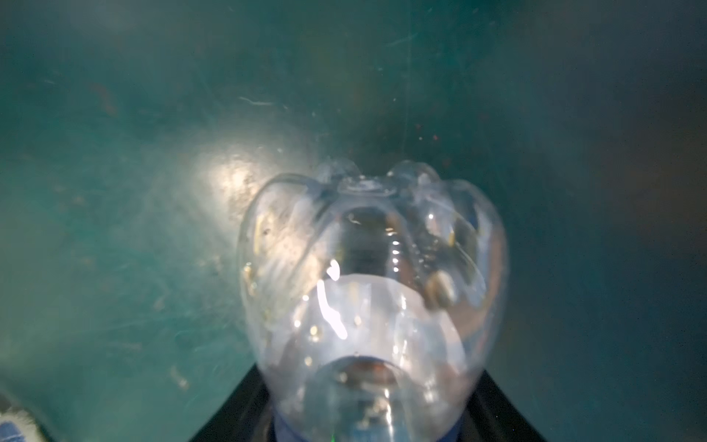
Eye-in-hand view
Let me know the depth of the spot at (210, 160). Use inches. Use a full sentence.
The estimated depth of the spot at (210, 160) from the camera is 4.4 in.
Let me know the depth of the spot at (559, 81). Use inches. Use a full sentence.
The estimated depth of the spot at (559, 81) from the camera is 3.6 in.
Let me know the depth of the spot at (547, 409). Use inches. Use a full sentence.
The estimated depth of the spot at (547, 409) from the camera is 4.7 in.
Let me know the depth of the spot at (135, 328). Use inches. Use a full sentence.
The estimated depth of the spot at (135, 328) from the camera is 5.4 in.
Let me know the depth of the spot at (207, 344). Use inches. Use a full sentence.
The estimated depth of the spot at (207, 344) from the camera is 5.3 in.
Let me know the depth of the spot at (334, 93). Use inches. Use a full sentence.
The estimated depth of the spot at (334, 93) from the camera is 4.0 in.
